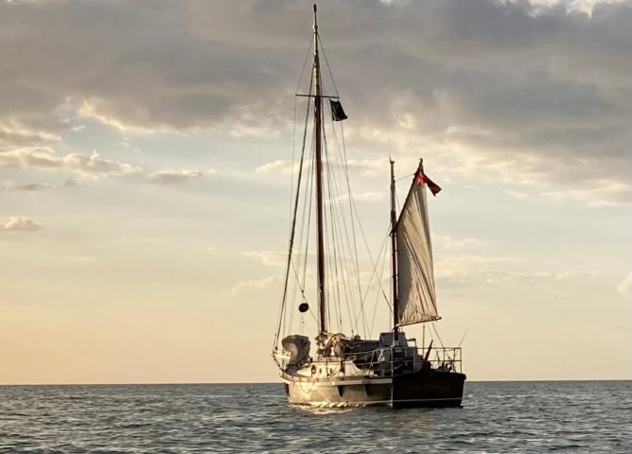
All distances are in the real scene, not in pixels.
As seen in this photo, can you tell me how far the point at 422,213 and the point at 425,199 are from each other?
3.59 ft

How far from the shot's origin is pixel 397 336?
3041 inches

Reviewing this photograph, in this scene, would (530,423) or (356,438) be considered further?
(530,423)

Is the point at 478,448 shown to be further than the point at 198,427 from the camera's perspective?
No

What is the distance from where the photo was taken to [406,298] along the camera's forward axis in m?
77.6

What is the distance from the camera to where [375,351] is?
72250mm

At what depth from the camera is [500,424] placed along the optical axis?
71.8 m

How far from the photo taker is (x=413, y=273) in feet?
253

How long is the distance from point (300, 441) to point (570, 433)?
62.8 ft

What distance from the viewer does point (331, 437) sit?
5769cm

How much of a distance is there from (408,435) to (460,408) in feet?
70.5

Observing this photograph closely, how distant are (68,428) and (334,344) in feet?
67.5

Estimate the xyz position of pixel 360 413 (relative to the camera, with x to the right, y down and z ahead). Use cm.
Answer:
(308, 1282, 7038)

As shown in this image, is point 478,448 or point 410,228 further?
point 410,228

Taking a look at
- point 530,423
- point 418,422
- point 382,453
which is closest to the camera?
point 382,453

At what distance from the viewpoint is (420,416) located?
67188mm

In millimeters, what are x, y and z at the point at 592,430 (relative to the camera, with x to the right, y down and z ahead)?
(18586, 13694, 68875)

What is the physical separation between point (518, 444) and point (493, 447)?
383cm

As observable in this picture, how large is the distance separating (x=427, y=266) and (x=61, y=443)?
29744 mm

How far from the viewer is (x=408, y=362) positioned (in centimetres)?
7338

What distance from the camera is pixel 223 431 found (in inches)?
2653

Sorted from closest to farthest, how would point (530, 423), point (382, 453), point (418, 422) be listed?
1. point (382, 453)
2. point (418, 422)
3. point (530, 423)

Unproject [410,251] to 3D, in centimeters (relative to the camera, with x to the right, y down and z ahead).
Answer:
(711, 182, 7744)
